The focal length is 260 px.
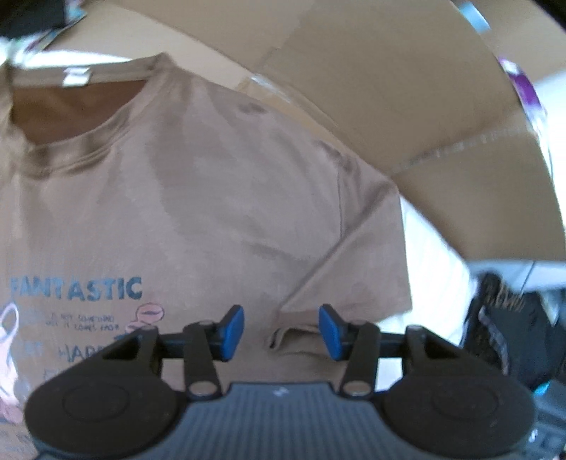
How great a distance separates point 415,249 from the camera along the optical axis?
0.291 m

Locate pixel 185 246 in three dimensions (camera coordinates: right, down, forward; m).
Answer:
(-0.072, -0.001, 0.187)

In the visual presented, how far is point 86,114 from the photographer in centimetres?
13.3

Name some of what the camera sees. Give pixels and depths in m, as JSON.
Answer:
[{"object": "cardboard wall", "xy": [406, 88], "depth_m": 0.190}]

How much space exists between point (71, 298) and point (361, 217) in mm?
263

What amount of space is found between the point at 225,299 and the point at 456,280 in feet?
1.074

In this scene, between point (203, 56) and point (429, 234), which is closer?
point (203, 56)

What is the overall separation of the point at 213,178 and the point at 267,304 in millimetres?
113

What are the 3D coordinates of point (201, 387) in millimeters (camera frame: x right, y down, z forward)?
(-20, 36, 58)

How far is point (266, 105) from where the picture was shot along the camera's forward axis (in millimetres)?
231

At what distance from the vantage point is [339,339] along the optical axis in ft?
0.319

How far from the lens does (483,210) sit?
9.93 inches

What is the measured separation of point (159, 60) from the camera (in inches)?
6.26

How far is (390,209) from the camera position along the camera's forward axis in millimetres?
251

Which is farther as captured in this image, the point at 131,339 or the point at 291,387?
the point at 131,339

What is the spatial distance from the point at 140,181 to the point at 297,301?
0.151 m

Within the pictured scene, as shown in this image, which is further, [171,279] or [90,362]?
[171,279]

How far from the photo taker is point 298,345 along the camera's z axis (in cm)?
18.7
